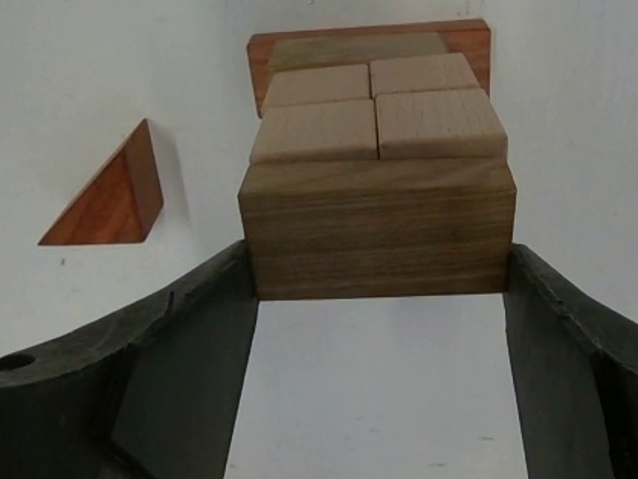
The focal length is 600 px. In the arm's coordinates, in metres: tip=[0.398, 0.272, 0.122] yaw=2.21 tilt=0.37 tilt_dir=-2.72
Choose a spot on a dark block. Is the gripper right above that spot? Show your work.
Dark block: at (376, 226)
Going straight down, the gripper lands at: (381, 254)
Gap right in the picture ≈ -0.001 m
Gap up in the picture ≈ 0.017 m
Picture right, in the arm's axes = (cos(yaw), sin(yaw)) = (cos(2.21), sin(2.21)) = (-0.597, 0.803)
Picture up, in the arm's axes = (-sin(yaw), cos(yaw)) = (-0.803, -0.597)
Move = gap right × picture right + gap up × picture up = -0.001 × (-0.597, 0.803) + 0.017 × (-0.803, -0.597) = (-0.013, -0.011) m
Target = tip + move = (0.398, 0.272) + (-0.013, -0.011) = (0.385, 0.261) m
Length of the move = √((-0.013)² + (-0.011)²) = 0.017 m
Lined up (within 0.02 m)? 0.017 < 0.02, so yes
